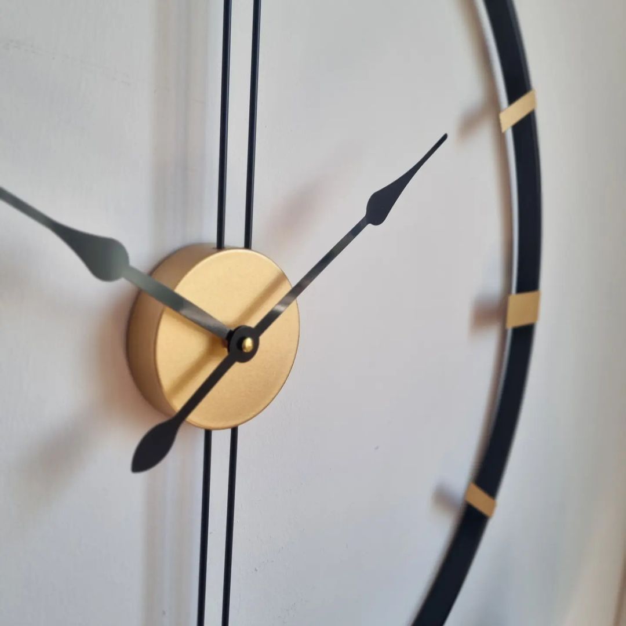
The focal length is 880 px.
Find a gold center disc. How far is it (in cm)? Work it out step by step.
Position in the image: (198, 349)
Edge pixels: (187, 421), (244, 250)
Size in pixels = sqrt((244 - 187)^2 + (421 - 250)^2) = 180 px
True size ≈ 9.1 cm
Distance = focal length * true size / size in pixels = 880 * 9.1 / 180 = 44.5 cm
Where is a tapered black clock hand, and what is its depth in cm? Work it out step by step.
Position in the image: (251, 335)
Edge pixels: (133, 470), (446, 134)
Size in pixels = sqrt((446 - 133)^2 + (470 - 134)^2) = 459 px
True size ≈ 22.9 cm
Distance = focal length * true size / size in pixels = 880 * 22.9 / 459 = 43.9 cm
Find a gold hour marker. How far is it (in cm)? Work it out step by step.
Position in the image: (517, 110)
Edge pixels: (501, 126), (535, 95)
Size in pixels = sqrt((535 - 501)^2 + (126 - 95)^2) = 46 px
True size ≈ 3.3 cm
Distance = focal length * true size / size in pixels = 880 * 3.3 / 46 = 63.1 cm
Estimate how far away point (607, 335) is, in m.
0.826
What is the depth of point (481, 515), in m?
0.668
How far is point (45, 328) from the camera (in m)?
0.426
